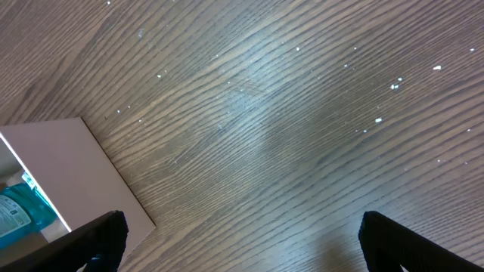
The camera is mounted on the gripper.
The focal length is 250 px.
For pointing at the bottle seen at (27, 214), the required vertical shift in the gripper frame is down.
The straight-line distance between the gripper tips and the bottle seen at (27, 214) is 38.0 cm.
